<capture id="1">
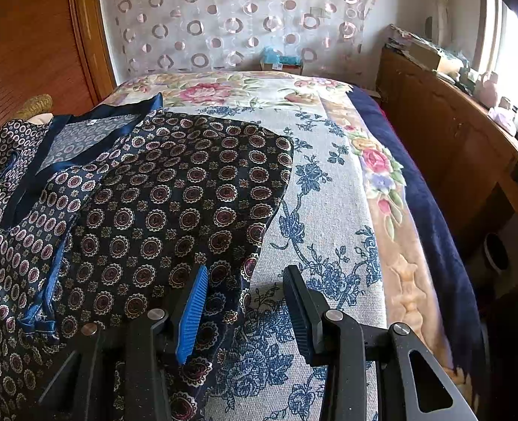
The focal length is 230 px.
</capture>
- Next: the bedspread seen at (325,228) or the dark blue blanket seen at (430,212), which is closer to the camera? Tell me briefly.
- It looks like the bedspread is nearer.
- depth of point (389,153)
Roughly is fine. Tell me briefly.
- I'd estimate 734 millimetres.
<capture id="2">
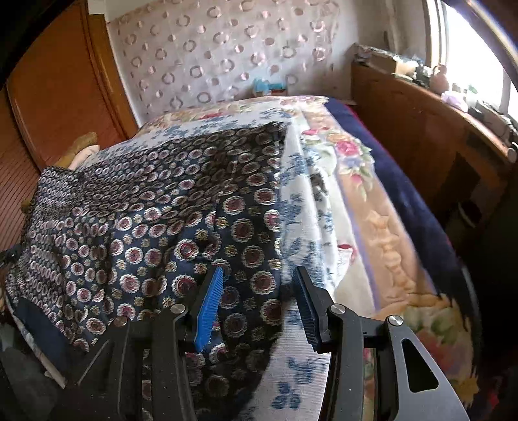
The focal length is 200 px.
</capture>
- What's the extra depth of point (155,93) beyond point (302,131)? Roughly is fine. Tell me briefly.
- It's 806 millimetres deeper.
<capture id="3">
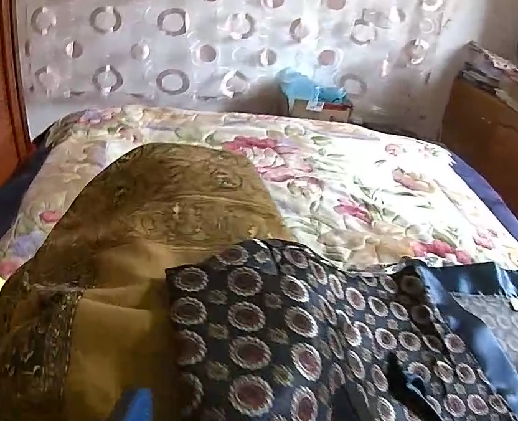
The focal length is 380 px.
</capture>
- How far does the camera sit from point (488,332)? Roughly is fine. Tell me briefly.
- Its depth is about 237 millimetres.
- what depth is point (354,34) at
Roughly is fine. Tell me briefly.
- About 1765 millimetres.
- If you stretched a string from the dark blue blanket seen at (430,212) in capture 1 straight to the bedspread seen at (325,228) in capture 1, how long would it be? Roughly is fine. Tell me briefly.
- Best guess: 584 millimetres.
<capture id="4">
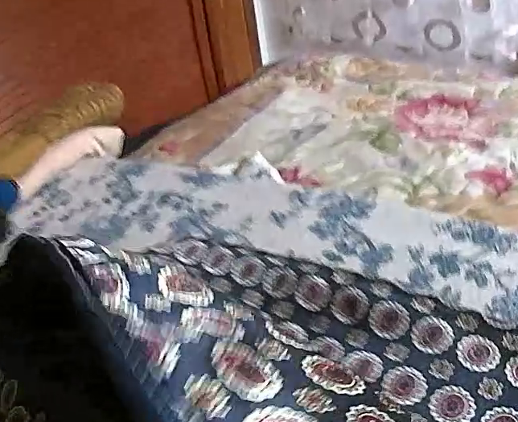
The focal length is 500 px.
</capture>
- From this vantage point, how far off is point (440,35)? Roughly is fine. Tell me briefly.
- The depth is 1890 millimetres.
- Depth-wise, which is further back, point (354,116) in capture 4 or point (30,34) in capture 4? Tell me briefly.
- Point (354,116) in capture 4, I'd say.
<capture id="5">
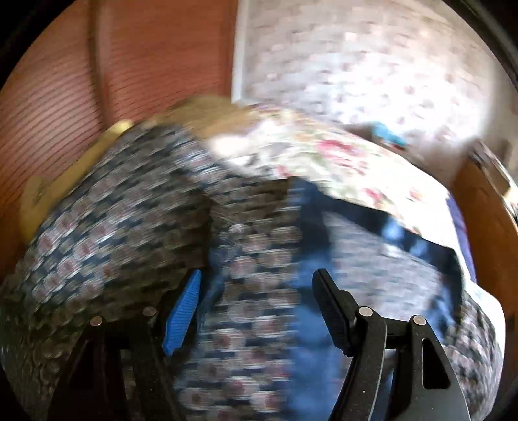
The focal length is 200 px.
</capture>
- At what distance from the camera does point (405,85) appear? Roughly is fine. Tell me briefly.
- The camera is 931 millimetres from point (405,85).
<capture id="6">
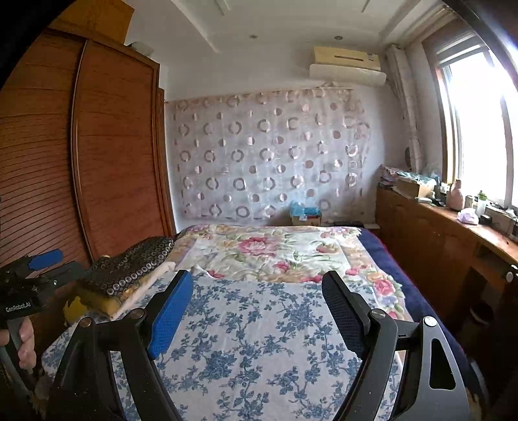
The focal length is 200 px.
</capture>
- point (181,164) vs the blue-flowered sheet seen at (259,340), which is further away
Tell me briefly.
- It would be point (181,164).
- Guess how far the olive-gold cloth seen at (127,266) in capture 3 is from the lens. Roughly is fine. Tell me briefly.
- Close to 172 millimetres.
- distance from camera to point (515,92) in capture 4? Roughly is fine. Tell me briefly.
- The depth is 1174 millimetres.
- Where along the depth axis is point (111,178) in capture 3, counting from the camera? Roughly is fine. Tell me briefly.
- 243 millimetres, roughly.
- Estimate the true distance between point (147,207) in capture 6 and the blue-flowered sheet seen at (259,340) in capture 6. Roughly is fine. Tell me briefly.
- Best guess: 1194 millimetres.
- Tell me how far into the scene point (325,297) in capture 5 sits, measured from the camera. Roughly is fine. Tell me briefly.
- Approximately 85 millimetres.
